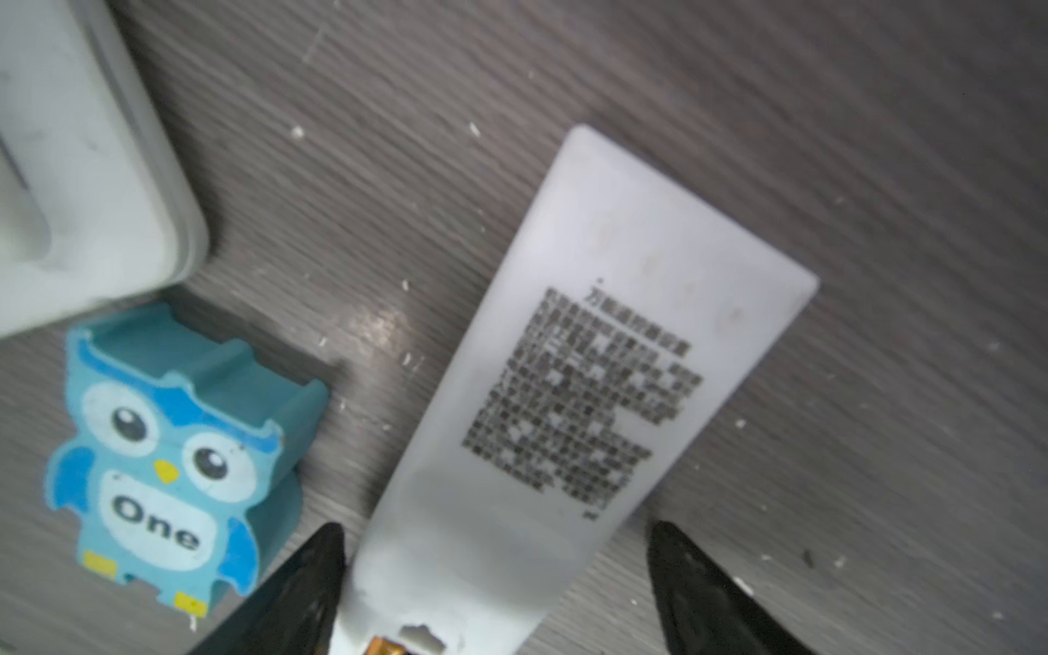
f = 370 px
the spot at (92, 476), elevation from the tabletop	1.8 cm.
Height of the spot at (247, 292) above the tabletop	0.0 cm.
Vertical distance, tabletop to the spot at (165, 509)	1.8 cm.
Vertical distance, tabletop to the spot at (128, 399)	1.8 cm.
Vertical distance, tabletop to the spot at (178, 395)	1.8 cm.
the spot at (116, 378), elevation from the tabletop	1.8 cm.
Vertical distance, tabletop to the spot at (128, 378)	1.8 cm.
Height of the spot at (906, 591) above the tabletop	0.0 cm.
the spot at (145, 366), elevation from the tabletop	1.6 cm.
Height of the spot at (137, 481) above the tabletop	1.8 cm.
